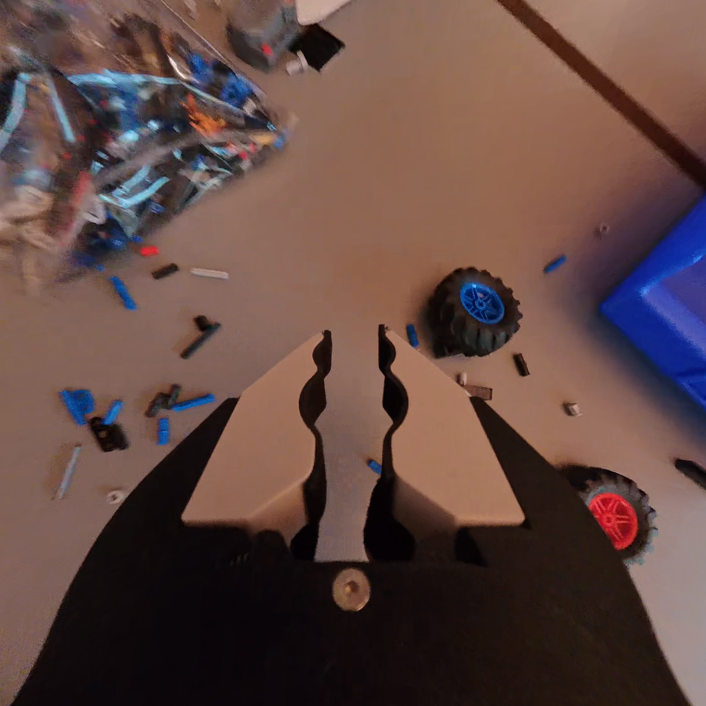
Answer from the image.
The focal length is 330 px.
**Please report the distance between the lens and the red hub seen at (613, 518). [centimeters]**
18.5

**Given the spot at pixel (627, 403) and the blue bin seen at (681, 312), return the one closer to the camera.**
blue bin seen at (681, 312)

**Checking: how far is the spot at pixel (690, 120) from the red hub seen at (613, 518)? [centimeters]**
32.8

**How far off is the spot at pixel (504, 34) from whoever took this picture? [centimeters]**
28.2

**Depth of the blue hub seen at (473, 312) from the viewer? [centimeters]**
19.8

**So which is further, the spot at pixel (690, 120) or the spot at pixel (250, 514)?**
spot at pixel (690, 120)

**Kindly provide the distance between the blue hub seen at (473, 312) and the blue bin seen at (681, 312). [centimeters]**
11.2

**The spot at pixel (578, 251) — depth? [centimeters]**
24.5

